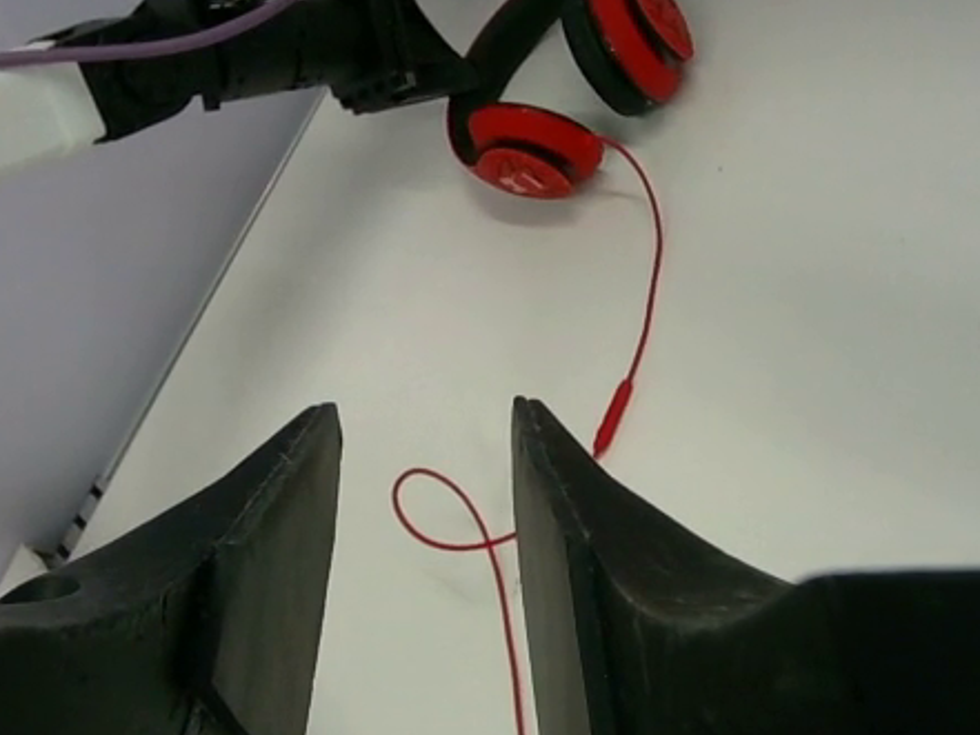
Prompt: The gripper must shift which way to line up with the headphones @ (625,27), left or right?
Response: Right.

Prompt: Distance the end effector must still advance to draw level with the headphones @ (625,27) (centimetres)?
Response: 36.2cm.

